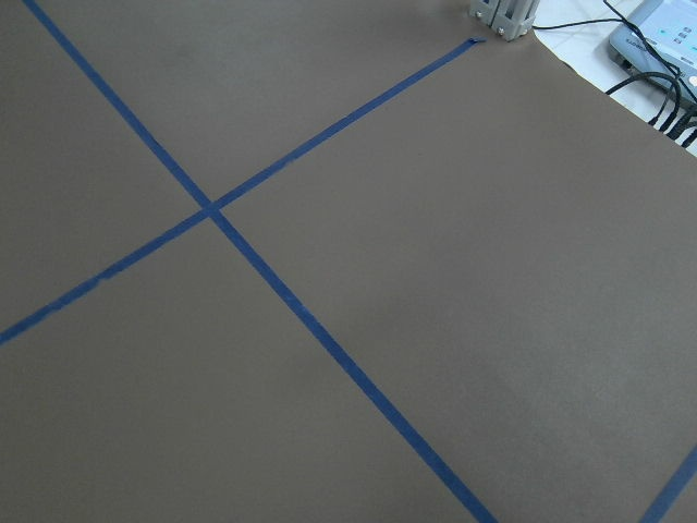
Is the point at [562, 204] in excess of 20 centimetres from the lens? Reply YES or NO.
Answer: YES
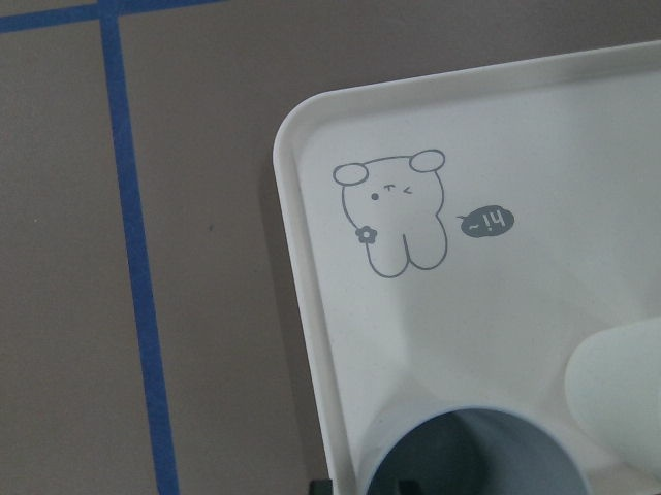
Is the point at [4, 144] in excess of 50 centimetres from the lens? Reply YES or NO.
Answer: NO
